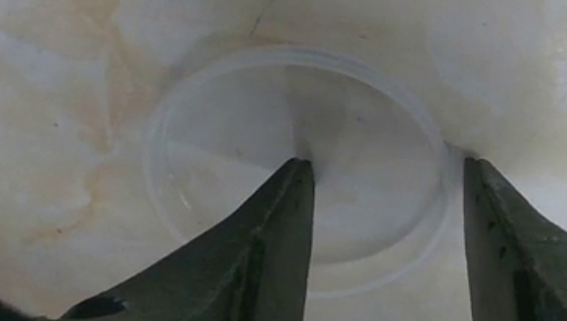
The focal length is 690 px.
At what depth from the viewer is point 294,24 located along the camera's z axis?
0.13 metres

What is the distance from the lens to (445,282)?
0.17 m

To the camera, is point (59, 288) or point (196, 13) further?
point (59, 288)

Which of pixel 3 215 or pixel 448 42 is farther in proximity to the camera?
pixel 3 215

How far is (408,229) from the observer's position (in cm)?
16.1

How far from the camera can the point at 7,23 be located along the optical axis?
14.5cm

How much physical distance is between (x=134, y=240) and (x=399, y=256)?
6.5 centimetres

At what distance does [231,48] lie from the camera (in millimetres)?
139

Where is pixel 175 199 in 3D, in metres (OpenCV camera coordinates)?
(-0.024, 0.009, 0.167)

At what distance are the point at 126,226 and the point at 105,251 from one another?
12 millimetres

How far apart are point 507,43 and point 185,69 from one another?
0.214 ft

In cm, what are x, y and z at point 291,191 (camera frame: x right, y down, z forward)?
(0.2, 0.5, 12.6)

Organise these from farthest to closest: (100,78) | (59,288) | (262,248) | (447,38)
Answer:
(59,288)
(100,78)
(447,38)
(262,248)

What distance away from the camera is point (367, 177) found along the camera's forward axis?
15.3cm

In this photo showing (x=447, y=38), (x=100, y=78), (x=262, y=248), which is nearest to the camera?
(x=262, y=248)

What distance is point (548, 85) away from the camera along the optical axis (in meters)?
0.13

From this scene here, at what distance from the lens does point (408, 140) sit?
145mm

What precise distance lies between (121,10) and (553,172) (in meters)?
0.10

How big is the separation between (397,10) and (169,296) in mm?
72

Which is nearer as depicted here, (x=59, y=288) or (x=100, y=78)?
(x=100, y=78)

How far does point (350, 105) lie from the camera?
142 millimetres

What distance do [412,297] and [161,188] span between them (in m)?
0.07

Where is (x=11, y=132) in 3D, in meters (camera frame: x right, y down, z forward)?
(-0.059, -0.007, 0.163)
